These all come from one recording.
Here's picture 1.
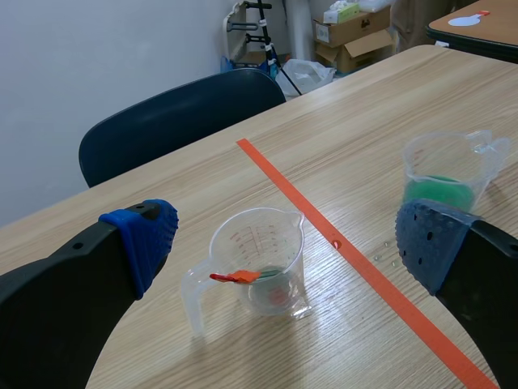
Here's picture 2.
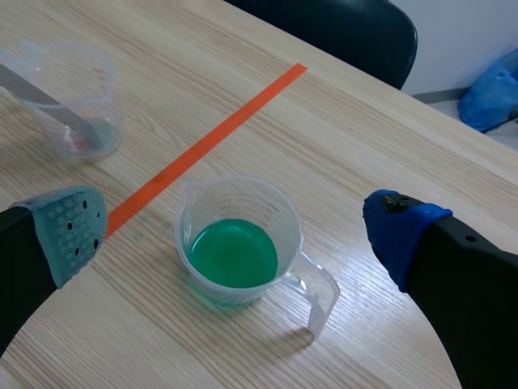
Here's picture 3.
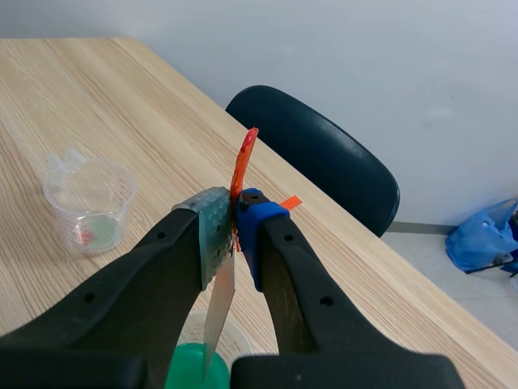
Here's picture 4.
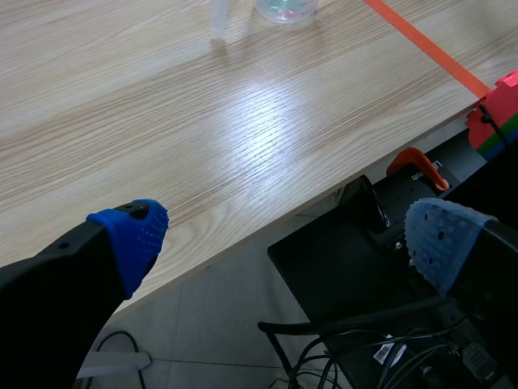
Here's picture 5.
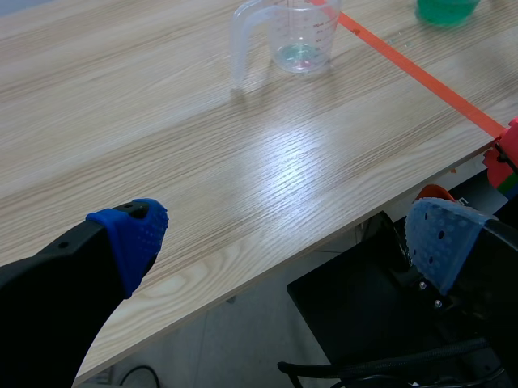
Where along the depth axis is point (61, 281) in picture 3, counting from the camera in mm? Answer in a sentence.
Point (61, 281) in picture 3 sits about 351mm away.

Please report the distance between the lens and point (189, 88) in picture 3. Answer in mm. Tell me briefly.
747mm from the camera.

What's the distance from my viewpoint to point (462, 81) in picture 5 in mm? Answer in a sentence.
I'd say 364mm.

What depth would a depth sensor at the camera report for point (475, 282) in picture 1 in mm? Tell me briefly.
Depth: 85mm.

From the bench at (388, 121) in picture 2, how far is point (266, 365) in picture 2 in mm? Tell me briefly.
368mm

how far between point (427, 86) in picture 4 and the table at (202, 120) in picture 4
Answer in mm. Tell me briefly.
Roughly 231mm in a straight line.

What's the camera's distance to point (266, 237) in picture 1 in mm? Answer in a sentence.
I'd estimate 353mm.

